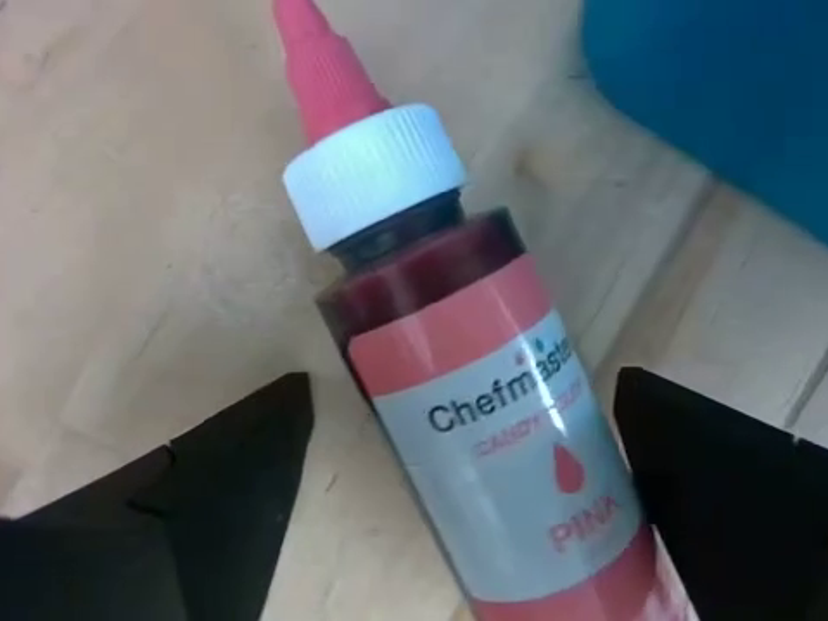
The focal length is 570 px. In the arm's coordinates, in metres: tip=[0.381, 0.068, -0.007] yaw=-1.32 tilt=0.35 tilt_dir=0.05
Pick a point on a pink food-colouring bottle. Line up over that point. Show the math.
Pink food-colouring bottle: at (469, 388)
Spot straight below the gripper: (478, 401)
Error right in the image ≈ -0.007 m
Error up in the image ≈ 0.007 m
Image right, in the arm's axes = (cos(yaw), sin(yaw)) = (cos(-1.32), sin(-1.32)) = (0.248, -0.969)
Image up, in the arm's axes = (-sin(yaw), cos(yaw)) = (0.969, 0.248)
Move = error right · image right + error up · image up = -0.007 · (0.248, -0.969) + 0.007 · (0.969, 0.248) = (0.005, 0.009) m
New position = tip + move = (0.381, 0.068) + (0.005, 0.009) = (0.386, 0.077) m
Length of the move = √(0.005² + 0.009²) = 0.010 m
Lined up before moving (within 0.02 m)? 0.010 < 0.02, so yes
